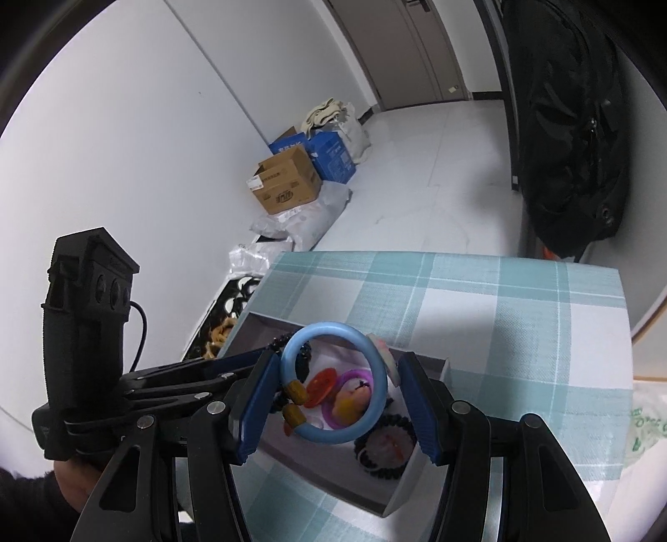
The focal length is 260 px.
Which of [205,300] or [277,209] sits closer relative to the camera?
[205,300]

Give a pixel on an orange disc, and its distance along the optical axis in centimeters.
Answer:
[318,392], 20.1 centimeters

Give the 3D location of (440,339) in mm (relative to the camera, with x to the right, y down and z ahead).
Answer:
(86, 43, 204)

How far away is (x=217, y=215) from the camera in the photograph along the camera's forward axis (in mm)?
1012

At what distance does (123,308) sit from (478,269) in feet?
0.986

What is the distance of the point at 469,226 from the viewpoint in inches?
31.55

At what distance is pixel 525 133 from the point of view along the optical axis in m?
0.259

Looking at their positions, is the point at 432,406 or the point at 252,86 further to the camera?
the point at 252,86

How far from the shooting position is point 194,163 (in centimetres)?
86.7

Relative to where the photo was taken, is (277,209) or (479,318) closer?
(479,318)

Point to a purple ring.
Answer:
[333,410]

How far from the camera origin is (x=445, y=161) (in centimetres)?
109.6

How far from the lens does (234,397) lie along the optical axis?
0.272 ft

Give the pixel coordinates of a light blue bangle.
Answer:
[370, 425]

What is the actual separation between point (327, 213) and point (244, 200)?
41.0cm

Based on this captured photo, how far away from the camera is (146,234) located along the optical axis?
2.499 ft

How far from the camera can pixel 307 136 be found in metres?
1.118

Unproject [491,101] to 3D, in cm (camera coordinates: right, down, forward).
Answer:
(122.7, -151.9, 139.2)

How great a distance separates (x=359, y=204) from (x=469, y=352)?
3.490 ft

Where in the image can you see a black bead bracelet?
(385, 472)

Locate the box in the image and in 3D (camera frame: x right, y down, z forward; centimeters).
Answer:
(433, 365), at (5.6, 4.6, 14.3)

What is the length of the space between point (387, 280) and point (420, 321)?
6.3 centimetres
